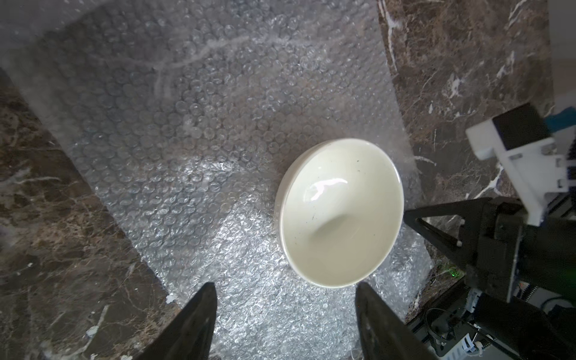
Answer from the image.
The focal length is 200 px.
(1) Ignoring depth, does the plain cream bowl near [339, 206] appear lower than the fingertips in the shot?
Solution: No
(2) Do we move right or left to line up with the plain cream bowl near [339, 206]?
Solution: Right
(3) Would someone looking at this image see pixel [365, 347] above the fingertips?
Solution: No
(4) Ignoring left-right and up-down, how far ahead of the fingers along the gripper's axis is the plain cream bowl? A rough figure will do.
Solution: 4 inches
